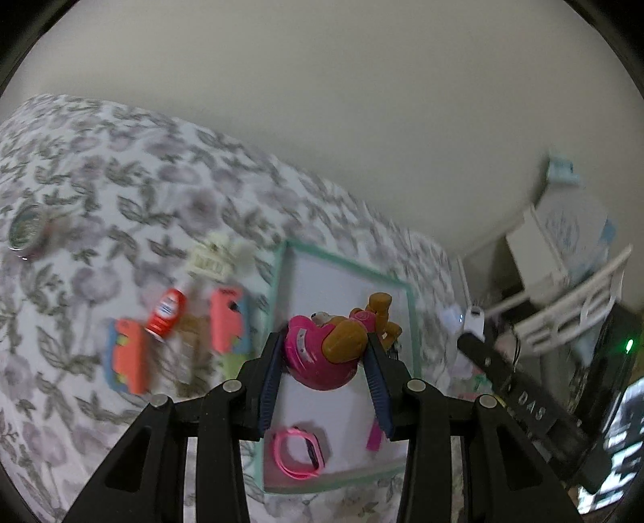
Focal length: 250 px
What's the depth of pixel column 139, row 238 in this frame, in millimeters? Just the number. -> 233
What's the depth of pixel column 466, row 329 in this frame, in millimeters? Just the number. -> 183
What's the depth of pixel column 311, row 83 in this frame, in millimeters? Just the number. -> 323
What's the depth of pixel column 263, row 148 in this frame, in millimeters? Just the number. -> 417
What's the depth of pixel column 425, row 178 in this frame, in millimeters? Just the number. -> 465
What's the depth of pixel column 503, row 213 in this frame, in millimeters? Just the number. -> 508
